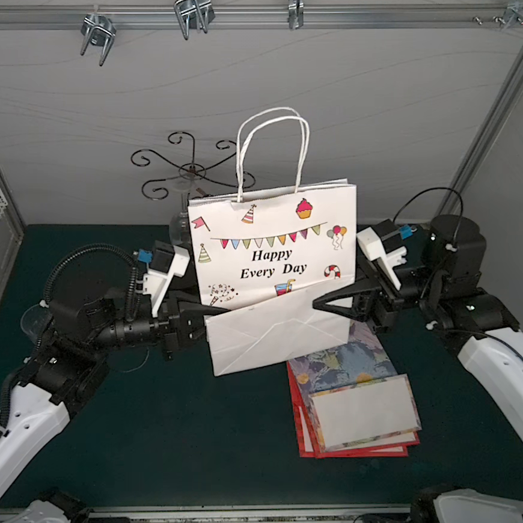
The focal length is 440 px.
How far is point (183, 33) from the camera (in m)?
0.706
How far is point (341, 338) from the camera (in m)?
0.663
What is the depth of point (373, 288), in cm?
58.7
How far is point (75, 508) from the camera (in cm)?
65.8
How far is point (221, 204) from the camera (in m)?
0.533
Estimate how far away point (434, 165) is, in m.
1.108
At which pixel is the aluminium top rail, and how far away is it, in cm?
(204, 18), 74.3 cm
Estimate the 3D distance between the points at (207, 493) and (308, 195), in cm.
57.5
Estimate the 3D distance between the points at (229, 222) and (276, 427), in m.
0.510
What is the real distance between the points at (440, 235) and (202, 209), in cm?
30.1
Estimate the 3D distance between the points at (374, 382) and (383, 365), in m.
0.069
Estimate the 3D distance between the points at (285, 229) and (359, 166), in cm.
65.4
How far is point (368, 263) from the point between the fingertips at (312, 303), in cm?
9.7
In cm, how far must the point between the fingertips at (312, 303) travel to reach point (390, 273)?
10.8
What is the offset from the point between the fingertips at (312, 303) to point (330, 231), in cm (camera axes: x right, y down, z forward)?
1.1, -9.5, -5.1
